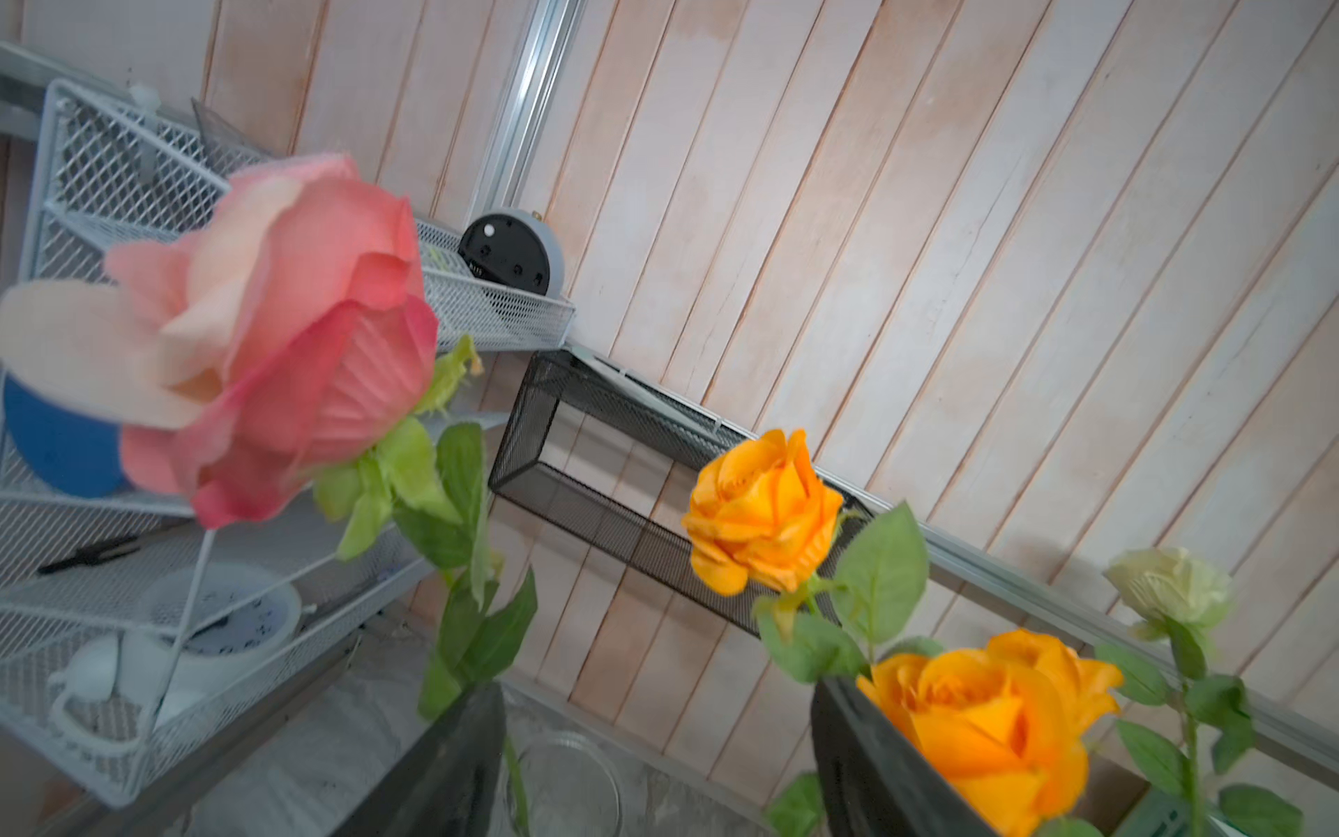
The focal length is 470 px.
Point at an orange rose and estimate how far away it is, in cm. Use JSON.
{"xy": [760, 521], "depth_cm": 17.9}
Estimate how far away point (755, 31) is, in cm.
45.8
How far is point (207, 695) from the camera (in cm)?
26.8
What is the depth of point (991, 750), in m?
0.145
